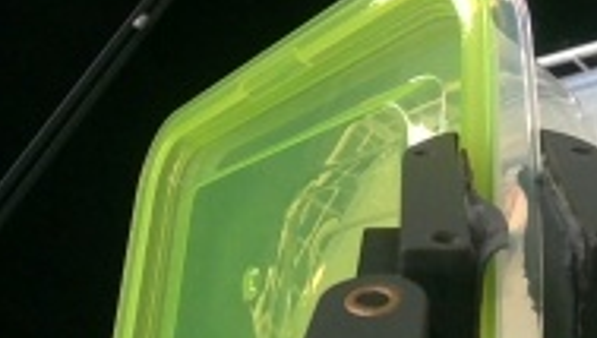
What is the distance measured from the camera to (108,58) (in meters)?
1.160

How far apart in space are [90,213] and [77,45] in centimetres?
26.3

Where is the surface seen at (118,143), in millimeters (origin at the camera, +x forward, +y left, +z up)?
(1171, 276, 41)

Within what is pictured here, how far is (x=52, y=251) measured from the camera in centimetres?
113.1

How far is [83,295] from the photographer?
1.145 meters

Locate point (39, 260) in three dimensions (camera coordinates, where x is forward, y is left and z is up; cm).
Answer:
(112.5, 37.5, -13.6)

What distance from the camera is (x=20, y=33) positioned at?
113.0 centimetres

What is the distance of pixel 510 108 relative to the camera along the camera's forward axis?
0.361ft

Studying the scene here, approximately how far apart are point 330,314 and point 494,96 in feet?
0.183

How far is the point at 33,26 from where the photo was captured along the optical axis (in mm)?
1135

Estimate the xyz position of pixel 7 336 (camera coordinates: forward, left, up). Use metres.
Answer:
(1.105, 0.410, -0.242)

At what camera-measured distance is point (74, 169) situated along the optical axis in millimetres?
1147

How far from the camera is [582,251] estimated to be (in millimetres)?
76

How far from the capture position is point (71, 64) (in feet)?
3.788
